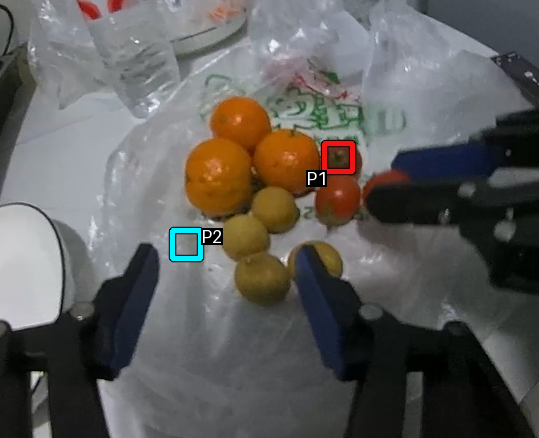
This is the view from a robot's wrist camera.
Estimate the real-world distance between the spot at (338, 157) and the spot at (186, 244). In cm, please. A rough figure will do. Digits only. 10
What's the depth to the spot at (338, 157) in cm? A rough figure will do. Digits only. 18
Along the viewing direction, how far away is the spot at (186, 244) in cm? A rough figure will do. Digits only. 17
